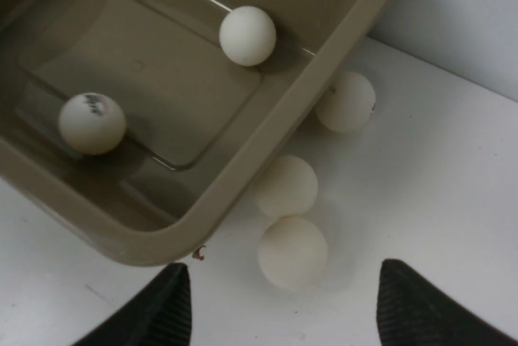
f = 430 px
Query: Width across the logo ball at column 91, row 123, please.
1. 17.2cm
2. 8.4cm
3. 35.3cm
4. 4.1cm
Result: 4.
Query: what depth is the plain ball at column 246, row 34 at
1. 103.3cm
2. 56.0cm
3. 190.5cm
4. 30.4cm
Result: 4.
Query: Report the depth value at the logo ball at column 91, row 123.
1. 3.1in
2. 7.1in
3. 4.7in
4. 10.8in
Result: 4.
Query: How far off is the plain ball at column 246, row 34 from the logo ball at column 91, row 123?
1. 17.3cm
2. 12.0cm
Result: 2.
